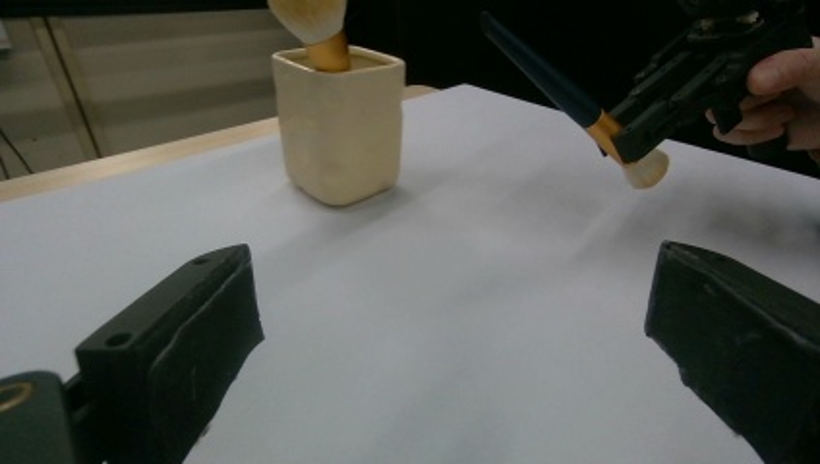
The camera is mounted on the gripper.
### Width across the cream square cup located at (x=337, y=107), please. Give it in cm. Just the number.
9.5

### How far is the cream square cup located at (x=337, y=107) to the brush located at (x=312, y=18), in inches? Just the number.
2.5

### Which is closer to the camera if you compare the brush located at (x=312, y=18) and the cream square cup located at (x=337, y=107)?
brush

